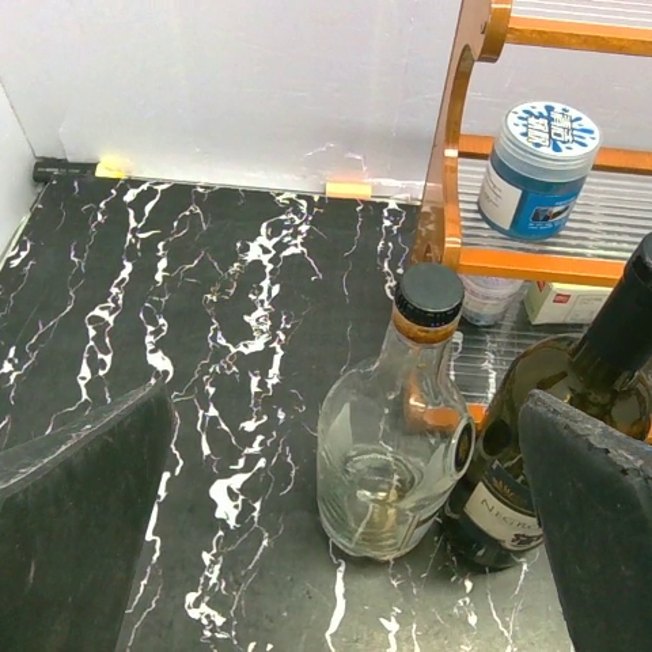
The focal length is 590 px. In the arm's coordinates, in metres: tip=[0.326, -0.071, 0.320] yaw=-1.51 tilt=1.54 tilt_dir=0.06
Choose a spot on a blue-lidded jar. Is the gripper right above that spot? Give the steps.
Blue-lidded jar: pixel (546, 143)
Where the gripper would land: (313, 636)
Error right in the picture ≈ 0.128 m
Error up in the picture ≈ 0.234 m
Picture right, in the arm's axes = (cos(yaw), sin(yaw)) = (cos(-1.51), sin(-1.51)) = (0.061, -0.998)
Picture up, in the arm's axes = (-sin(yaw), cos(yaw)) = (0.998, 0.061)
Move = error right · picture right + error up · picture up = 0.128 · (0.061, -0.998) + 0.234 · (0.998, 0.061) = (0.241, -0.113) m
Target = tip + move = (0.326, -0.071) + (0.241, -0.113) = (0.567, -0.184) m
Length of the move = √(0.241² + (-0.113)²) = 0.266 m
Lined up (within 0.02 m)? 0.266 ≥ 0.02, so no
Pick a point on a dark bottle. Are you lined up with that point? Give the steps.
Dark bottle: pixel (583, 367)
Where the gripper would land: (313, 636)
Error right in the picture ≈ 0.111 m
Error up in the picture ≈ 0.068 m
Picture right, in the arm's axes = (cos(yaw), sin(yaw)) = (cos(-1.51), sin(-1.51)) = (0.061, -0.998)
Picture up, in the arm's axes = (-sin(yaw), cos(yaw)) = (0.998, 0.061)
Move = error right · picture right + error up · picture up = 0.111 · (0.061, -0.998) + 0.068 · (0.998, 0.061) = (0.075, -0.107) m
Target = tip + move = (0.326, -0.071) + (0.075, -0.107) = (0.401, -0.178) m
Length of the move = √(0.075² + (-0.107)²) = 0.131 m
Lined up (within 0.02 m)? 0.131 ≥ 0.02, so no
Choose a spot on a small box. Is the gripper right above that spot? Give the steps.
Small box: pixel (558, 302)
Where the gripper would land: (313, 636)
Error right in the picture ≈ 0.201 m
Error up in the picture ≈ 0.251 m
Picture right, in the arm's axes = (cos(yaw), sin(yaw)) = (cos(-1.51), sin(-1.51)) = (0.061, -0.998)
Picture up, in the arm's axes = (-sin(yaw), cos(yaw)) = (0.998, 0.061)
Move = error right · picture right + error up · picture up = 0.201 · (0.061, -0.998) + 0.251 · (0.998, 0.061) = (0.263, -0.185) m
Target = tip + move = (0.326, -0.071) + (0.263, -0.185) = (0.589, -0.256) m
Length of the move = √(0.263² + (-0.185)²) = 0.322 m
Lined up (within 0.02 m)? 0.322 ≥ 0.02, so no
